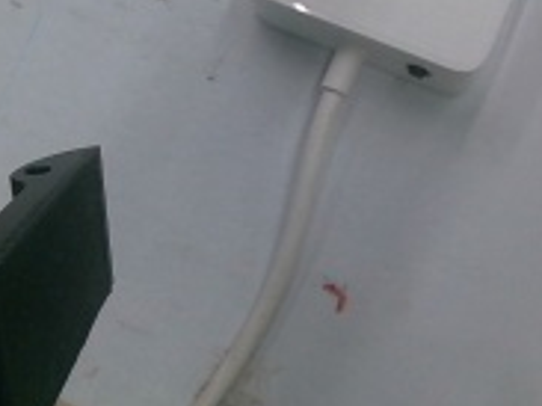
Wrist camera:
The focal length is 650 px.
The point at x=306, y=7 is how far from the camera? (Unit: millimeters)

209 mm, roughly.

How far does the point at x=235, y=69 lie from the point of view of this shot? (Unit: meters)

About 0.241 m.

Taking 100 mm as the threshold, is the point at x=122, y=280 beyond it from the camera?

Yes.

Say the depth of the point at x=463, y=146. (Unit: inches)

Looks like 9.0 in.

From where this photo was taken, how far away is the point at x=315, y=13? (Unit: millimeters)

That's 209 mm.

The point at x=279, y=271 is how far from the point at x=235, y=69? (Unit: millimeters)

~77 mm

